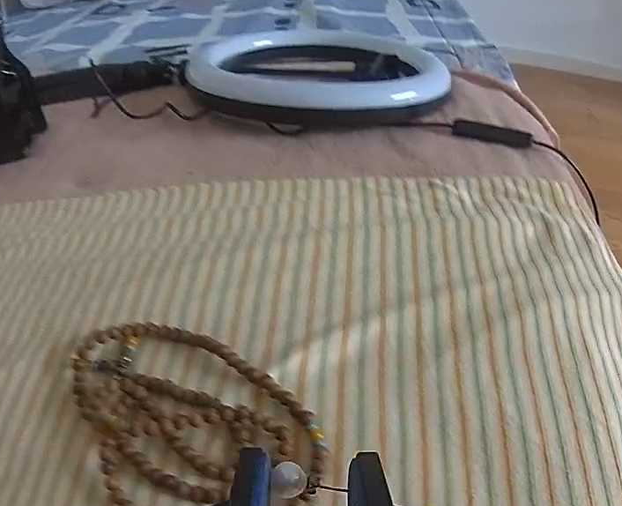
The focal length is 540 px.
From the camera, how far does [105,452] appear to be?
0.666 feet

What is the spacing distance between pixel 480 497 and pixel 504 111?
394mm

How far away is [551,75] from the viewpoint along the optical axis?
1.524 meters

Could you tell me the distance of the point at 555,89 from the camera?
4.699ft

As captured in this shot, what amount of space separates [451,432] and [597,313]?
0.405ft

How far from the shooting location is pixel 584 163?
1099mm

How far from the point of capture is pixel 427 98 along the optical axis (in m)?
0.450

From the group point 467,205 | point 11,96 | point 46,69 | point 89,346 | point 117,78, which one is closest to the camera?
point 89,346

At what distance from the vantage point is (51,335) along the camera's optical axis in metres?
0.267

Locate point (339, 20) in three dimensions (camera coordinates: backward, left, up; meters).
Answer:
(-0.767, -0.044, 0.352)

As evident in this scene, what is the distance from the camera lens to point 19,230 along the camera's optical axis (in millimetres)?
345

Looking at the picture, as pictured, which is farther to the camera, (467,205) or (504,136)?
(504,136)

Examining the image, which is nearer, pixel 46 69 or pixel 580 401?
pixel 580 401

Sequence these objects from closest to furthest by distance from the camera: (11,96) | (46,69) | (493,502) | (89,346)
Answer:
(493,502)
(89,346)
(11,96)
(46,69)

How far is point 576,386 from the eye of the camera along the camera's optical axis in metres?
0.239

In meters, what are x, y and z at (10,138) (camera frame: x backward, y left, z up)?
(-0.423, 0.264, 0.109)

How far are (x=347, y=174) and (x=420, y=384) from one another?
0.189m

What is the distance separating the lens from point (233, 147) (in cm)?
42.5

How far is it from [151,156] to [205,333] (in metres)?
0.210

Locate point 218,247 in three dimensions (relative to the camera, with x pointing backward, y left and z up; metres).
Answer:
(-0.316, 0.054, 0.004)

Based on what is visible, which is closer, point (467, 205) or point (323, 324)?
point (323, 324)

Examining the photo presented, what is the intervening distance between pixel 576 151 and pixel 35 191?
113.5 cm

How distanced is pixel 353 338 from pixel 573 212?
201 millimetres
